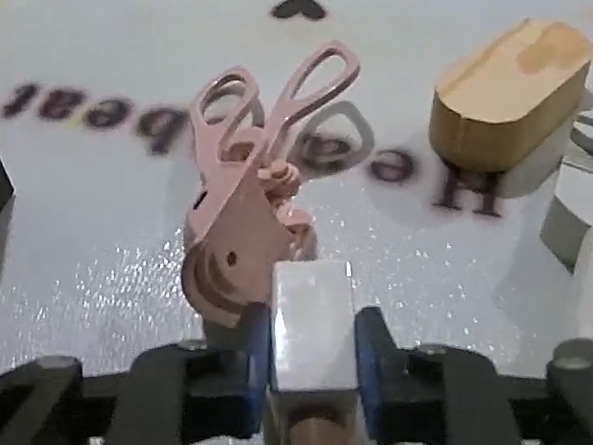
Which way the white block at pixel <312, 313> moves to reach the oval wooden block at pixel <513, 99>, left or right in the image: right.
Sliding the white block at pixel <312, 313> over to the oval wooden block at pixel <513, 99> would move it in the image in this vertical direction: up.
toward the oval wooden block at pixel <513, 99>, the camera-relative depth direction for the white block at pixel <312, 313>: farther
